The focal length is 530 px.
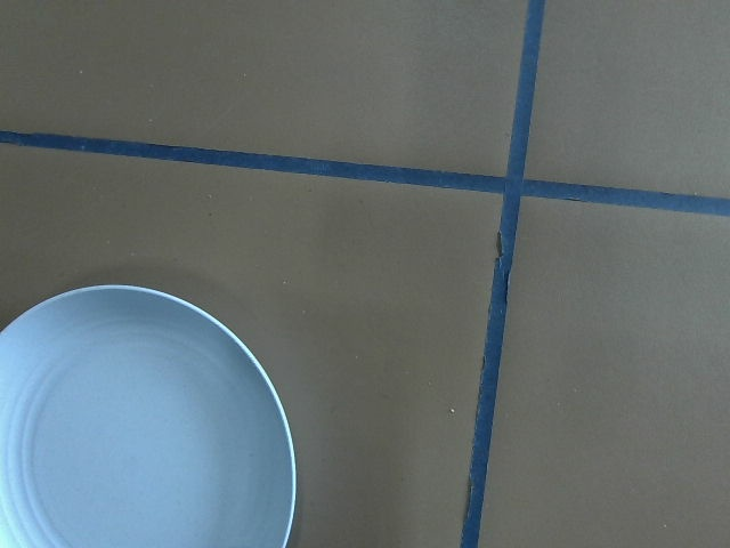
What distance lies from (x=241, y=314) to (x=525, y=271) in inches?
7.17

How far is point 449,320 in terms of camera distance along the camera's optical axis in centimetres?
32.7

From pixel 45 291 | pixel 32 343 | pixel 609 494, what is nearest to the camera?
pixel 609 494

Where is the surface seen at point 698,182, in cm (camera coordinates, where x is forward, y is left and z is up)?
(31.3, -19.8, 5.4)

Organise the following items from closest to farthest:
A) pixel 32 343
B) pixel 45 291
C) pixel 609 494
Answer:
1. pixel 609 494
2. pixel 32 343
3. pixel 45 291

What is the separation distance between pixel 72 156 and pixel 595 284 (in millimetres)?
353

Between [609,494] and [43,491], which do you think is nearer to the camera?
[609,494]

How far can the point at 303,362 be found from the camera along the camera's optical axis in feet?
1.109

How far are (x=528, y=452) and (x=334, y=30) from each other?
0.292 meters

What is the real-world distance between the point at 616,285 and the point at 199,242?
264mm

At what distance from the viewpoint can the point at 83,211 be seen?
358 mm

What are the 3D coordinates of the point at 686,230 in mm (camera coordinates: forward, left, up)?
(313, -190, 25)

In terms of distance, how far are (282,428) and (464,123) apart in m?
0.217

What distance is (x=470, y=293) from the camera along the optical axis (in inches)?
12.85

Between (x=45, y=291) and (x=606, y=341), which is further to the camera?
(x=45, y=291)

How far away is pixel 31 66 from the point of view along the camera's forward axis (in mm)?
366

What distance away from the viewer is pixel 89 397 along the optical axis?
13.69 inches

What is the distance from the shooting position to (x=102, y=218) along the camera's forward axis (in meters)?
0.357

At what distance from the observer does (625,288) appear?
31.6 cm

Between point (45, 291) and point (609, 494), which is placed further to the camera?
point (45, 291)

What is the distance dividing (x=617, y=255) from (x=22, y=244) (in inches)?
15.40

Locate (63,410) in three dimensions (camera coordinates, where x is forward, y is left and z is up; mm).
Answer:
(348, 201, -91)

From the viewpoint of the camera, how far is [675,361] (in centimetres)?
31.2
